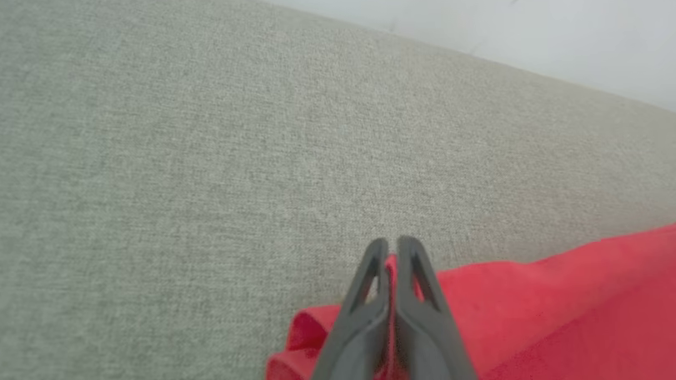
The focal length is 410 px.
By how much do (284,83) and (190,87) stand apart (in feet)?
0.149

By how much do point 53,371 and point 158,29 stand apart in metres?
0.172

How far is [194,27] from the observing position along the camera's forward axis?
23.5 centimetres

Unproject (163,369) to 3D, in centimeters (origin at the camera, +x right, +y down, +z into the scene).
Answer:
(-5.1, 5.2, 11.8)

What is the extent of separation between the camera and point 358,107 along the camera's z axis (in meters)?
0.221

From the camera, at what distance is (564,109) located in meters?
0.303

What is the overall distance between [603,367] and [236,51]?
0.234 m

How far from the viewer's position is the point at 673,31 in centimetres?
47.0

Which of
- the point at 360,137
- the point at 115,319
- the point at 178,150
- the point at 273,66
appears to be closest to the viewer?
the point at 115,319

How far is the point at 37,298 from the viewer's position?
124mm

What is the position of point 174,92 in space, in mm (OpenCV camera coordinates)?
(-71, -42, 194)

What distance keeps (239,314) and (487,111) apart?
0.663ft

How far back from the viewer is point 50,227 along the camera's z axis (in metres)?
0.139

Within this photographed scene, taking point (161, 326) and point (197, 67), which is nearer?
point (161, 326)

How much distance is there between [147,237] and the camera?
144mm

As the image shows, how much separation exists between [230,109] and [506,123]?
0.547 feet

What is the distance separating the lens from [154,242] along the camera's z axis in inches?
5.63

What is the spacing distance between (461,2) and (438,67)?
20.3 centimetres

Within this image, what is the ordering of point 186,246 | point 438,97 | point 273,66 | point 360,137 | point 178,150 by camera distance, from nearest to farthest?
1. point 186,246
2. point 178,150
3. point 360,137
4. point 273,66
5. point 438,97

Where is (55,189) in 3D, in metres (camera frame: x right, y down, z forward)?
(-0.095, 0.000, 0.149)

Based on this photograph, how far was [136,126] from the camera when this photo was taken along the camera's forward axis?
0.577 ft

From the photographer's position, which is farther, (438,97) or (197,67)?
(438,97)

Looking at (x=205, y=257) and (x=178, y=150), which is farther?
(x=178, y=150)
